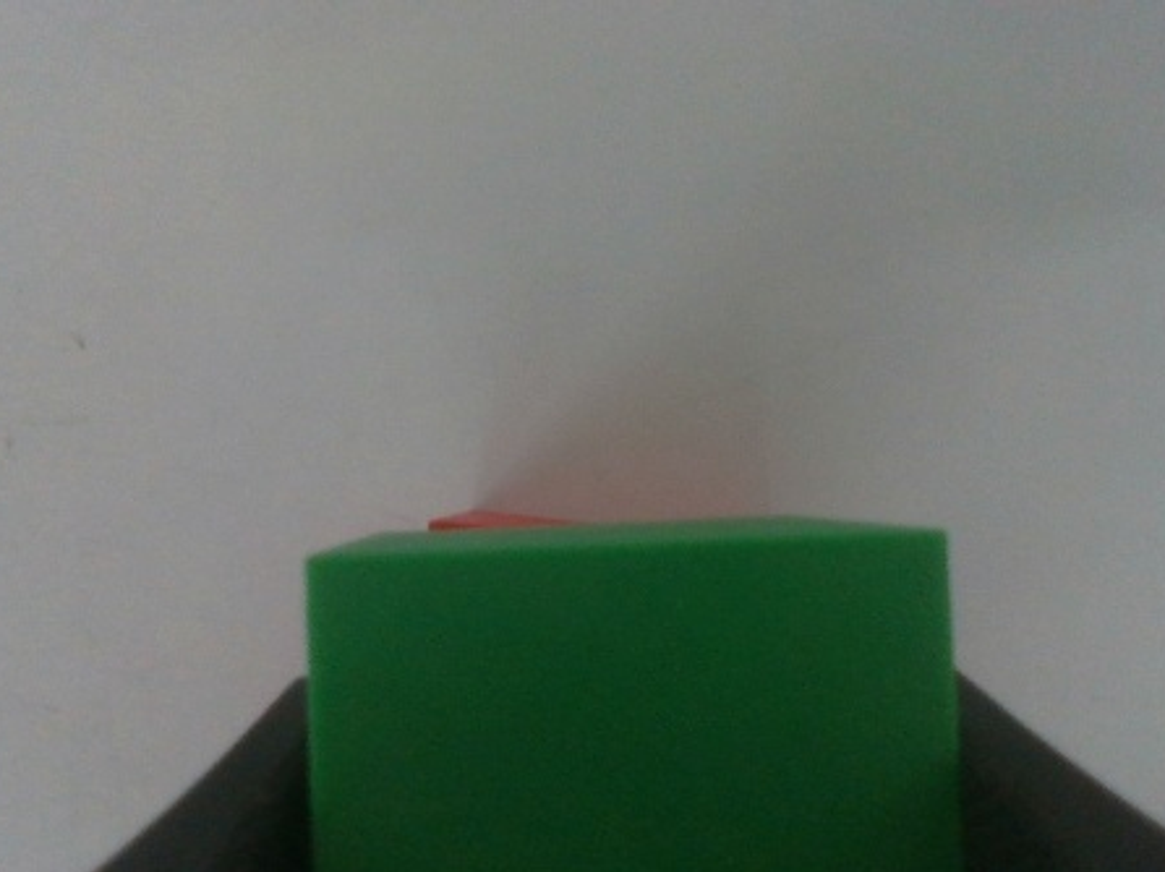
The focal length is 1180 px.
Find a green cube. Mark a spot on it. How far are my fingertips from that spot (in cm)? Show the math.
Where the fingertips would meet: at (643, 759), depth ≈ 11.9 cm
Green cube: at (636, 708), depth ≈ 9.8 cm
Ahead = object depth − fingertip depth = 9.8 − 11.9 = -2.1 cm
Right of the fingertips ≈ -0.1 cm
Down from the fingertips ≈ -0.9 cm
Straight-line distance = √(ahead² + right² + down²) = √((-2.1)² + (-0.1)² + (-0.9)²) = 2.3 cm
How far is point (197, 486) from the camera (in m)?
0.190
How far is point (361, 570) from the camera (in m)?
0.100
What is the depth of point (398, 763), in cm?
9.8
